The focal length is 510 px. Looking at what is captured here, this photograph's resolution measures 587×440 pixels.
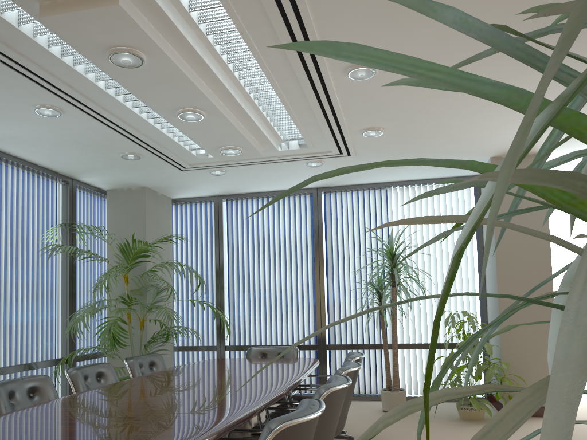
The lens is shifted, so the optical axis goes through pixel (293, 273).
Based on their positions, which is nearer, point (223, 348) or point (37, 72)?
point (37, 72)

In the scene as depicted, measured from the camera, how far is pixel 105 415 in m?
2.80

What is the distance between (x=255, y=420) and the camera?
477 centimetres

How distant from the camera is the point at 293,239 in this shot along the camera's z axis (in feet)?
24.5

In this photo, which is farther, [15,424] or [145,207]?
[145,207]

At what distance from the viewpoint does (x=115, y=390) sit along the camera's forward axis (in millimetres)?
3672

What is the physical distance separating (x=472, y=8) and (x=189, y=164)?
12.4ft

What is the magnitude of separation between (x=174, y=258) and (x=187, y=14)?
5.22m

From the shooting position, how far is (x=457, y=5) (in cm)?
294

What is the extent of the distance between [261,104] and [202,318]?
4.18 metres

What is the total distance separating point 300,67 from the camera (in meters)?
3.61

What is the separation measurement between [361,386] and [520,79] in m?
4.53

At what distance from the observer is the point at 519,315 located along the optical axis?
5.85m

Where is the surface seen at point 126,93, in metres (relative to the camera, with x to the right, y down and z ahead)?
(-1.33, -1.44, 4.03)

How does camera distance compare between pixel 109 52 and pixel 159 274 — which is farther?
pixel 159 274

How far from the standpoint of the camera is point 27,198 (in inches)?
231

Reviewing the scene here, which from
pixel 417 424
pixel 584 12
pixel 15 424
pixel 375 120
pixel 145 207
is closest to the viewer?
pixel 584 12

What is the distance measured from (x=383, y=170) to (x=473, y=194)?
146 centimetres

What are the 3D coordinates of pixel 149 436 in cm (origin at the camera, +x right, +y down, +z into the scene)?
(-65, 74, 228)

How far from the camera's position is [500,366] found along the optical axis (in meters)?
5.83

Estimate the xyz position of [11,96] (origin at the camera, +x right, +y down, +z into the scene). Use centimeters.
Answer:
(-223, -140, 399)

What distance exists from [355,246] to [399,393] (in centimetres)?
221

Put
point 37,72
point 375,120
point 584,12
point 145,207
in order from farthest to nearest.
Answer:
1. point 145,207
2. point 375,120
3. point 37,72
4. point 584,12
